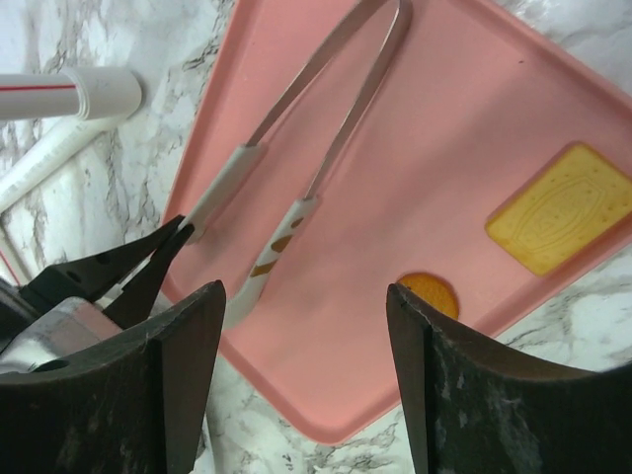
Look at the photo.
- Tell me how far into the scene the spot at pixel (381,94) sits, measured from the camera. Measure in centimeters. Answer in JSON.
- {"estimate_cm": 19.7}
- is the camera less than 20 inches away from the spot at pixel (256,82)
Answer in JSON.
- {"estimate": true}
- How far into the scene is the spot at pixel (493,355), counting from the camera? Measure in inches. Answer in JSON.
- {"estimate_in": 3.0}
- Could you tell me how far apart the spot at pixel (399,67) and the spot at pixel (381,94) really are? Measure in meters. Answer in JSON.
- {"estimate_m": 0.015}
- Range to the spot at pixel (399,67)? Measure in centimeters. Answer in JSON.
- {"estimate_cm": 18.8}
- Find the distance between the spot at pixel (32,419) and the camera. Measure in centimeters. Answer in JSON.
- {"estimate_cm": 5.2}
